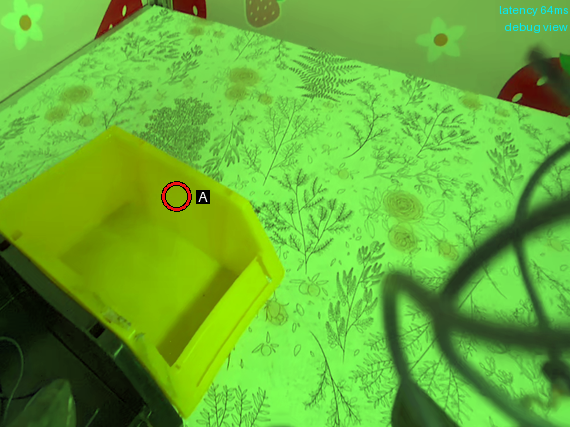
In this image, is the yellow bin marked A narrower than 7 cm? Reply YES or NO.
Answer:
NO
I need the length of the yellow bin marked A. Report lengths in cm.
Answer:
It measures roughly 17.7 cm.
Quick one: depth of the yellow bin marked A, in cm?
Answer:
About 31.9 cm from the camera.
